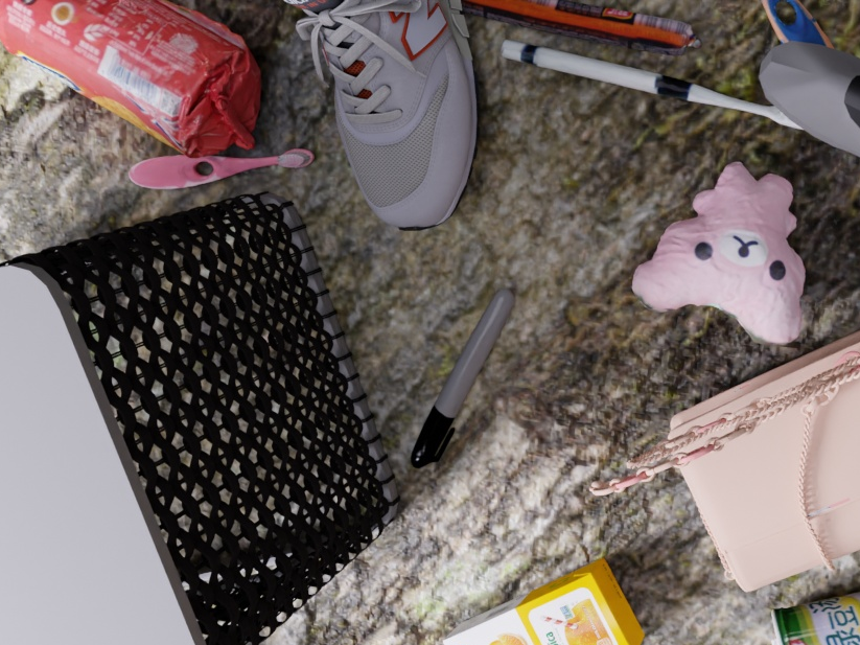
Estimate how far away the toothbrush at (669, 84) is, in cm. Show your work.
Edge pixels: (502, 46), (784, 115)
Real size across the view ≈ 16.7 cm
Size in pixels = √((784 - 502)² + (115 - 46)²) = 290 px
Focal length ≈ 960 px
Distance from the camera = focal length × real size / size in pixels = 960 × 16.7 / 290 = 55.3 cm
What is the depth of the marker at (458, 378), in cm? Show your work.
Edge pixels: (508, 288), (418, 468)
Real size across the view ≈ 13.2 cm
Size in pixels = √((508 - 418)² + (468 - 288)²) = 201 px
Distance from the camera = focal length × real size / size in pixels = 960 × 13.2 / 201 = 63.0 cm
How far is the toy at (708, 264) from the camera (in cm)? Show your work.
Edge pixels: (769, 173), (769, 343)
Real size across the view ≈ 9.7 cm
Size in pixels = 343 - 173 = 170 px
Distance from the camera = focal length × real size / size in pixels = 960 × 9.7 / 170 = 54.8 cm
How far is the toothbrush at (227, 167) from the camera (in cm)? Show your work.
Edge pixels: (128, 174), (310, 163)
Real size across the view ≈ 12.0 cm
Size in pixels = √((310 - 128)² + (174 - 163)²) = 182 px
Distance from the camera = focal length × real size / size in pixels = 960 × 12.0 / 182 = 63.3 cm
